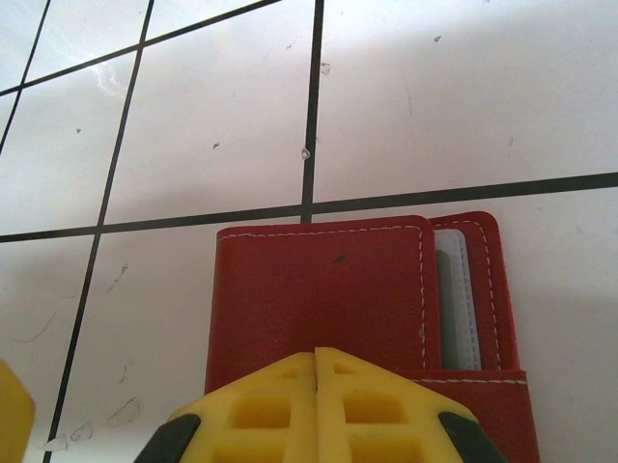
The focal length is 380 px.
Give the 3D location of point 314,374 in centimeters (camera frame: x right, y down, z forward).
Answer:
(0.1, 2.9, 7.8)

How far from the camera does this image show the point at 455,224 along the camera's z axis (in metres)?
0.101

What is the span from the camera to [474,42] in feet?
0.412

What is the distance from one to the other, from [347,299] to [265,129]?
3.39 inches

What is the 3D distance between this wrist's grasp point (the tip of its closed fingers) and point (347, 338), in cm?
1.2

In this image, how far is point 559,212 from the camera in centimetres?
10.2

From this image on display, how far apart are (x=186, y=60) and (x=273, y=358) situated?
159mm

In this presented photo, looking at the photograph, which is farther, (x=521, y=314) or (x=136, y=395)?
(x=136, y=395)

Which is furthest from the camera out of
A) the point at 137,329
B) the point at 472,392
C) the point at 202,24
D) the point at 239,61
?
the point at 202,24

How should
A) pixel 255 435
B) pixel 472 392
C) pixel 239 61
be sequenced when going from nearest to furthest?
1. pixel 255 435
2. pixel 472 392
3. pixel 239 61

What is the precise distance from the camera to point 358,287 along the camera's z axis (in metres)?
0.097

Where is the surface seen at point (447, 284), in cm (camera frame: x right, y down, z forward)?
(3.5, 1.2, 9.6)

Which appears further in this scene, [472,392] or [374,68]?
[374,68]

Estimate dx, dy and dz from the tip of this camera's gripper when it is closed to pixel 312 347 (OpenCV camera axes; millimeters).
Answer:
(-1, -5, 6)

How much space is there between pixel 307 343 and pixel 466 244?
0.049 meters

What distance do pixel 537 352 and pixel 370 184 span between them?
6.7cm

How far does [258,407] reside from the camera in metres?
0.071

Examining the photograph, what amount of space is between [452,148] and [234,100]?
0.096m

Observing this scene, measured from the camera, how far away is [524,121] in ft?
0.368

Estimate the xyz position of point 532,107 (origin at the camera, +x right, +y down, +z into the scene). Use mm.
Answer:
(67, -38, 112)

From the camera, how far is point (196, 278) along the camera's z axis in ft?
0.481

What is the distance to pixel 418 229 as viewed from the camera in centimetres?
9.4

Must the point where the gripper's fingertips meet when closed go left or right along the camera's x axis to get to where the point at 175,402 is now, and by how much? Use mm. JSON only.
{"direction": "left", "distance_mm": 49}

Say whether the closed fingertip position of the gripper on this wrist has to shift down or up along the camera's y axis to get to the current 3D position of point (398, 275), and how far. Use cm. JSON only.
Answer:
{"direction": "up", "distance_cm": 2.5}

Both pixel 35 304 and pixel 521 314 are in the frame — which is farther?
pixel 35 304

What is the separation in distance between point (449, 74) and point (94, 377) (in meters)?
0.175

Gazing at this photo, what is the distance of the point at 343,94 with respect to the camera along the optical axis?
5.57 inches
